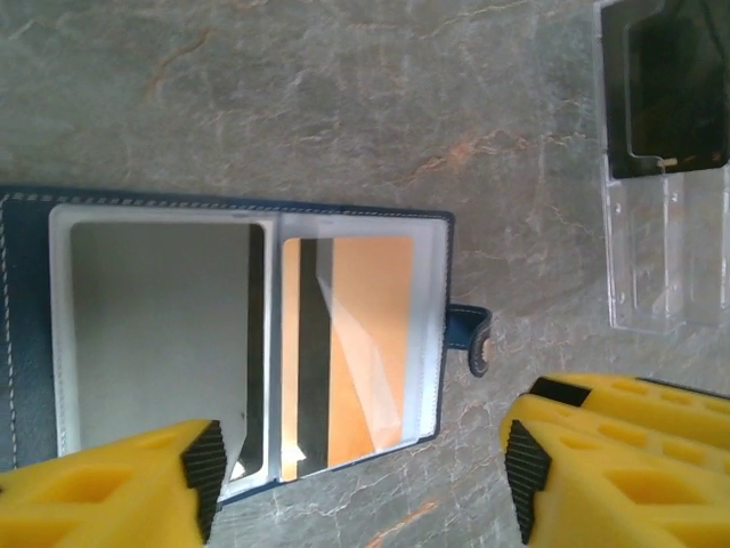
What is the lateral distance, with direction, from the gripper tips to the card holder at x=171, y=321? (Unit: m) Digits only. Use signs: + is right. -0.060
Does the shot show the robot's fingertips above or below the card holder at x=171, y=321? below
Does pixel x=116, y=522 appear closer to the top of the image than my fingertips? no
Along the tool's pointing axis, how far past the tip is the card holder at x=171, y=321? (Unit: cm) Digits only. 4.8
